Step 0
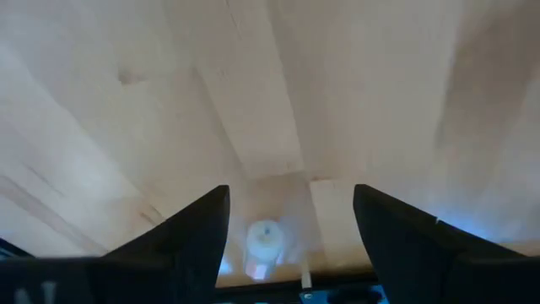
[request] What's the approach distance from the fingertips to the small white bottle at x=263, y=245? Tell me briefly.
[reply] 13.9 cm more.
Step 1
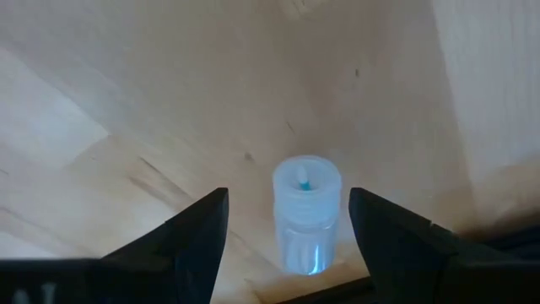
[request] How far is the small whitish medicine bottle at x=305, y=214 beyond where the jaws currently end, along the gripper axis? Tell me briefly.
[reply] I'd say 2.2 cm.
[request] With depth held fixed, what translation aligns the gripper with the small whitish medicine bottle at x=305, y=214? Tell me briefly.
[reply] 0.9 cm to the right and 2.4 cm down should do it.
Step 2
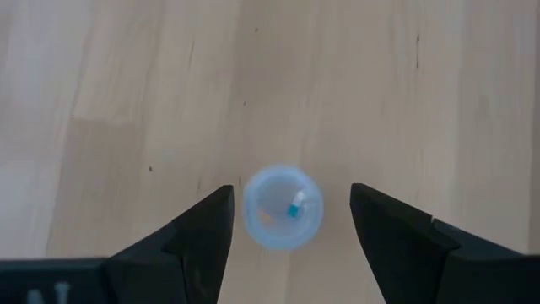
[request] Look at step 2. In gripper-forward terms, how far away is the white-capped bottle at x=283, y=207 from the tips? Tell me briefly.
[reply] Looks like 3.9 cm.
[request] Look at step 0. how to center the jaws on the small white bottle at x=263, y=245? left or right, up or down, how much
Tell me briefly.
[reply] Approximately 1.4 cm to the left and 14.1 cm down.
